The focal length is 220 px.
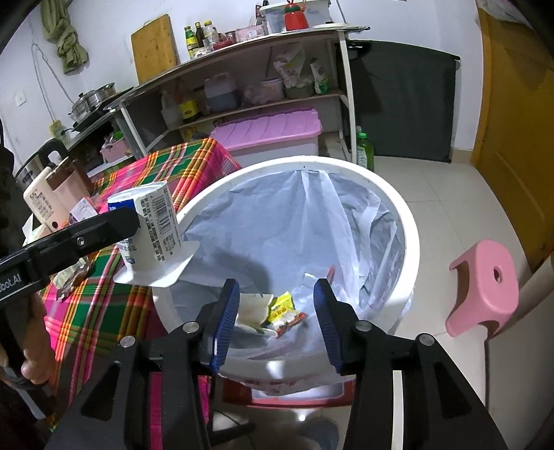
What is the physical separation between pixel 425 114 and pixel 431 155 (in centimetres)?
25.8

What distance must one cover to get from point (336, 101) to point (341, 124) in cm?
15.1

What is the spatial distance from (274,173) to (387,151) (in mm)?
1092

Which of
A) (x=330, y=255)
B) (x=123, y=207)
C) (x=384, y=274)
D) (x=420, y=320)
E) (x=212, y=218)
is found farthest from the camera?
(x=420, y=320)

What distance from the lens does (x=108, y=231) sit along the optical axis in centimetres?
9.5

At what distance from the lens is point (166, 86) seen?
929mm

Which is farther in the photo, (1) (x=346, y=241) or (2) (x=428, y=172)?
(2) (x=428, y=172)

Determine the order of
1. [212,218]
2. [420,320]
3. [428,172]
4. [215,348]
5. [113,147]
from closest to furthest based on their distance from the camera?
[215,348], [212,218], [420,320], [113,147], [428,172]

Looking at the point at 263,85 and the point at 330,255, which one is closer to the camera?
the point at 330,255

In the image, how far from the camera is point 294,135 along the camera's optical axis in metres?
0.775

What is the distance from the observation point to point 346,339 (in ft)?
0.230

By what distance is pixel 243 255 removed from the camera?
0.294 meters

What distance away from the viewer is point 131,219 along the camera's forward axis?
108 millimetres

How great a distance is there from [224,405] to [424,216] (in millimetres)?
941

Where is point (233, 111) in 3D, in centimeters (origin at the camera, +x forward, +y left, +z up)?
(102.0, 22.3, 59.2)

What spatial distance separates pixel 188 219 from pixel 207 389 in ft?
0.679

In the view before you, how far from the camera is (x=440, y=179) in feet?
2.996

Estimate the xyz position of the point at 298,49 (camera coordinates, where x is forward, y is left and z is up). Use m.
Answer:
(0.739, -0.096, 0.782)

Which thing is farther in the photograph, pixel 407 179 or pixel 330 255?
pixel 407 179

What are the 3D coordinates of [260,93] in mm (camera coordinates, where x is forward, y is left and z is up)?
(950, 80, 657)

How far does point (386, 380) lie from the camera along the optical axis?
0.152 feet

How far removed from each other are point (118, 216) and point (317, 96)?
1072mm

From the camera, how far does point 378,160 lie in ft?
3.633
